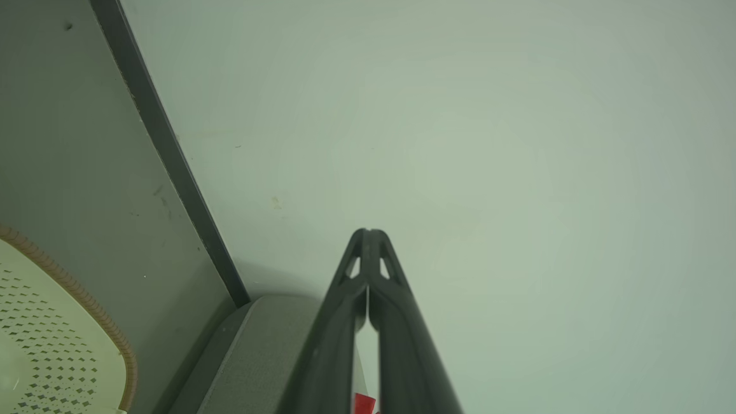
(1) Give me the range from the camera to the spot at (450, 351). Reply in plain English.
Solution: Somewhere near 33.0 in.
(2) Give me the range from the camera to the spot at (211, 88). Reply in plain English.
Solution: Somewhere near 21.3 in.
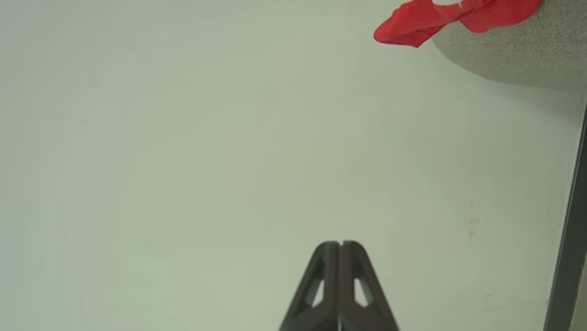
(3) Give me the range from the camera to the spot at (46, 104). Reply in plain English.
Solution: Somewhere near 22.2 in.
(4) Give me the range from the camera to the spot at (204, 210). Reply in plain English.
Solution: Somewhere near 24.0 in.
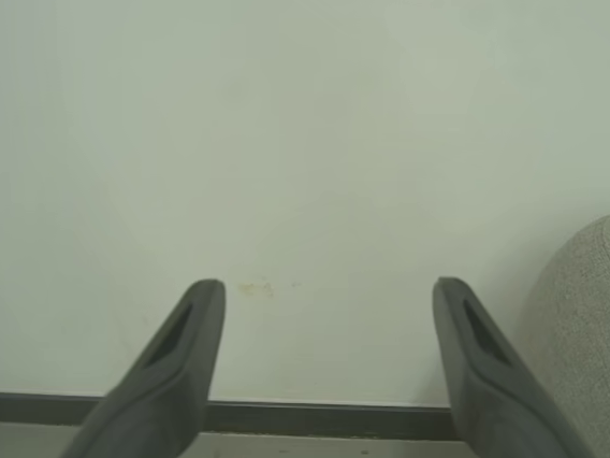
(5) Give me the range from the camera to the spot at (380, 301). Reply in plain English.
Solution: Somewhere near 19.5 in.
(6) Give me the range from the camera to the spot at (128, 430). Reply in plain English.
Solution: Somewhere near 2.9 in.
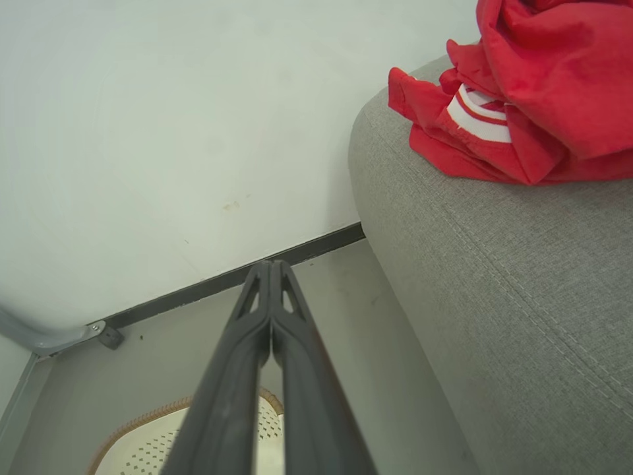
(7) Give me the range from the camera to the spot at (345, 341). Reply in plain English.
Solution: Somewhere near 23.0 in.
(8) Give me the range from the camera to the spot at (376, 379). Reply in plain English.
Solution: Somewhere near 20.6 in.
